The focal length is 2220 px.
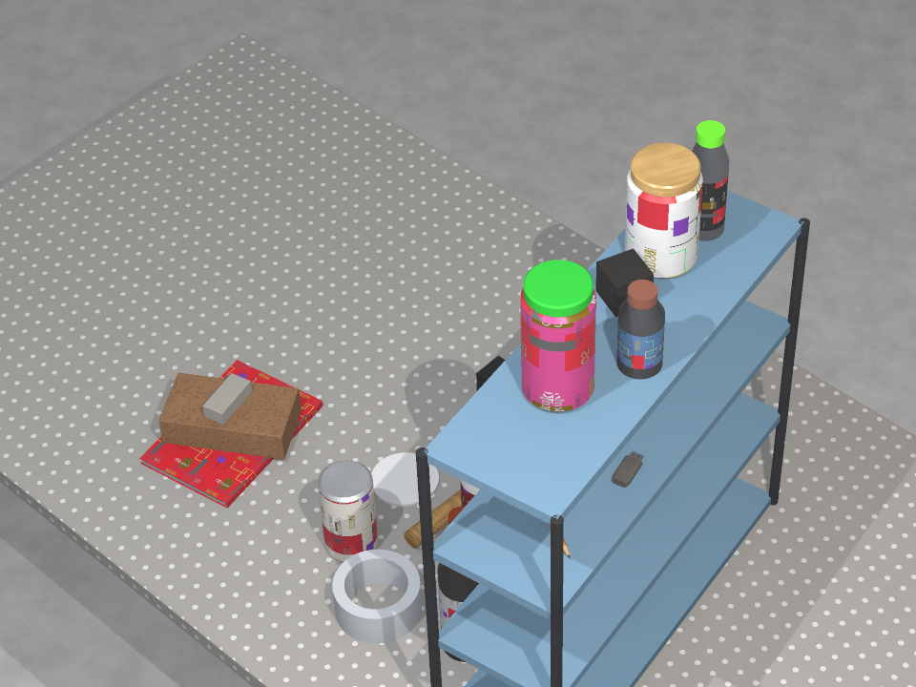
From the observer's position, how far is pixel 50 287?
3.07m

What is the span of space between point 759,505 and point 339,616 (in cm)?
54.0

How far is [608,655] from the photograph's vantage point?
2.59 metres

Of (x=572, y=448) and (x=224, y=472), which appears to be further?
(x=224, y=472)

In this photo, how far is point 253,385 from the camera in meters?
2.85

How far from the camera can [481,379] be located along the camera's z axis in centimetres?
287.1

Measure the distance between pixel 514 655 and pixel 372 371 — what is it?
635 millimetres

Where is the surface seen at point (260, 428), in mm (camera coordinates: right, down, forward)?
(-249, 108, 2800)

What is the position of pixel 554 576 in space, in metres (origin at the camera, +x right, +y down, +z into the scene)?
(0.096, 0.231, 2.195)

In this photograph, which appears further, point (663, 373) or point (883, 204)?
point (883, 204)

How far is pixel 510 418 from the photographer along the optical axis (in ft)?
7.33

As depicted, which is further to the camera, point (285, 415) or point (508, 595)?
point (285, 415)

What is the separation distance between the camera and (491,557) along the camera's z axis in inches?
90.77

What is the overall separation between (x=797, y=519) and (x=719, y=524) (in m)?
0.10

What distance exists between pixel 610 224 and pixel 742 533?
1.61 meters

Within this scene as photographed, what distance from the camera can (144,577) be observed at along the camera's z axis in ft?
8.88

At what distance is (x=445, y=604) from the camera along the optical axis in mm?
2542
